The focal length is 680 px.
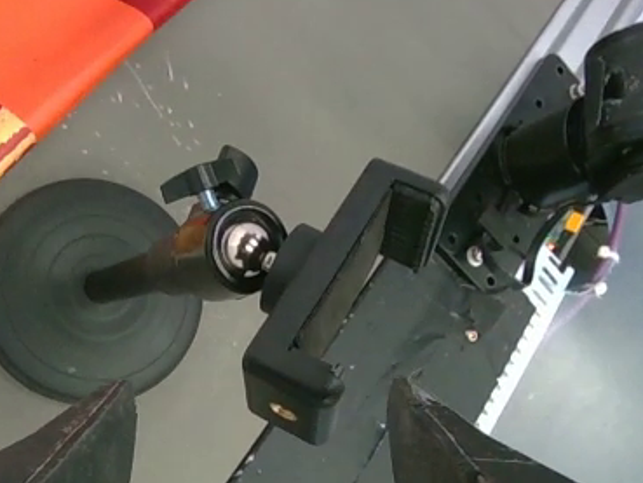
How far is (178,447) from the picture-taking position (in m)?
0.340

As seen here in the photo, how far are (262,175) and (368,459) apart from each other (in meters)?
0.177

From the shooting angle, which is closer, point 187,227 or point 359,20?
point 187,227

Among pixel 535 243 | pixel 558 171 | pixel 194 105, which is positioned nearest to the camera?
pixel 194 105

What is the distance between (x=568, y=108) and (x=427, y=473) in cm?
37.5

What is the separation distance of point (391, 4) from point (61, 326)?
0.310 m

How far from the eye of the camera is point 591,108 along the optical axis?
0.394 m

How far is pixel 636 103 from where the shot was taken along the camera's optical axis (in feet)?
1.234

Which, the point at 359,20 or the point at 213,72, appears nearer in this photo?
the point at 213,72

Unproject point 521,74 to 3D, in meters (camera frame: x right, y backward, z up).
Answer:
(0.146, -0.532, 0.122)

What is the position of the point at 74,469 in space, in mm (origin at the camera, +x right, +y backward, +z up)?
(-37, -95, -34)

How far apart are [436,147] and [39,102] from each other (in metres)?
0.259

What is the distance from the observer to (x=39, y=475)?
3.39 inches

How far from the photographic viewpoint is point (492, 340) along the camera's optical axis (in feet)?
1.515

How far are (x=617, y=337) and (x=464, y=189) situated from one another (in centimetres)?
18.0

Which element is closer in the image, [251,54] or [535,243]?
[251,54]

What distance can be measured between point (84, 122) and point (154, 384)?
0.140 m

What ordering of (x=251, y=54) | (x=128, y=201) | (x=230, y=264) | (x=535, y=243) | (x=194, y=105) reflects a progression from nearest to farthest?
(x=230, y=264), (x=128, y=201), (x=194, y=105), (x=251, y=54), (x=535, y=243)

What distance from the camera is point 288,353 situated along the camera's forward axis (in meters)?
0.156

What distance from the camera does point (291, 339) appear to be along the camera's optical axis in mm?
158

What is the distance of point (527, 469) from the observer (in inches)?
3.72

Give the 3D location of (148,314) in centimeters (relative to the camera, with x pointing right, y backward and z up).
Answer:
(-8.7, -33.7, -3.7)

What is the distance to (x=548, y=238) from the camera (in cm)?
51.6
